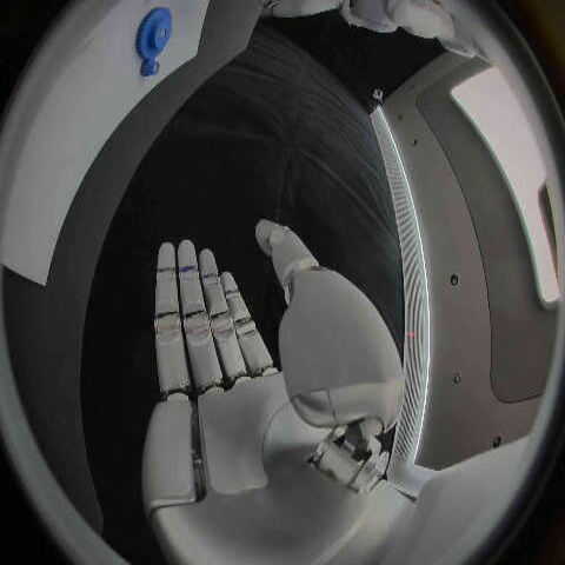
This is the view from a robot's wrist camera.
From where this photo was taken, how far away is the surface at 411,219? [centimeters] 124.6
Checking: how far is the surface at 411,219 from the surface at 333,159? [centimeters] 106.5
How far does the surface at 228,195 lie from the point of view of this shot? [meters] 0.576
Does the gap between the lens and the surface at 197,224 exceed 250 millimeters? yes
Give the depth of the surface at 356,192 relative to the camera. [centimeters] 92.9
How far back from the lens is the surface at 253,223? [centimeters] 61.0
